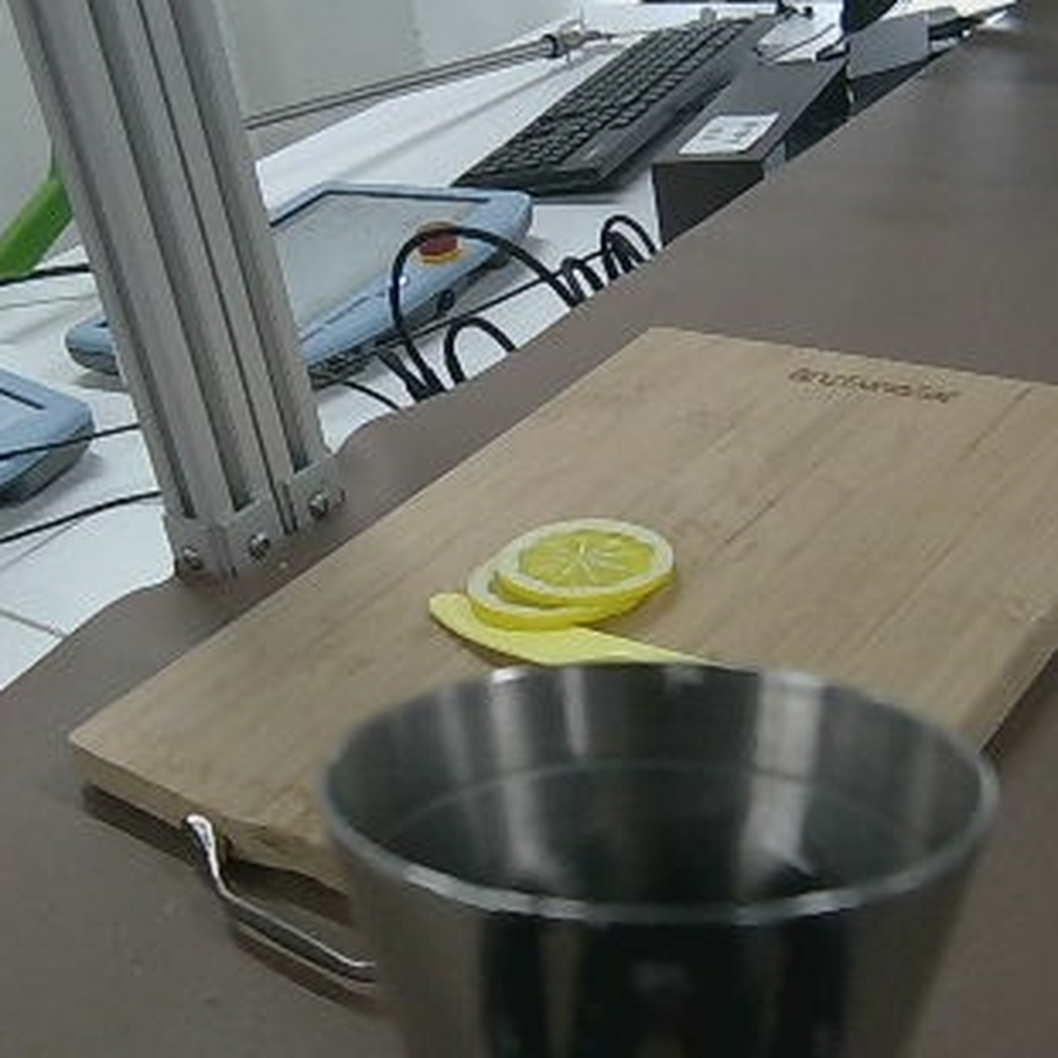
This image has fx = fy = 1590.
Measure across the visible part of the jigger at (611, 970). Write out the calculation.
Physical size ≈ 3.6 cm
Endpoints: (380, 970), (933, 970)
Size in pixels = 933 − 380 = 553 px
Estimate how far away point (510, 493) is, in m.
0.588
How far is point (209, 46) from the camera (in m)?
0.539
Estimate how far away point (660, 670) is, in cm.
13.3
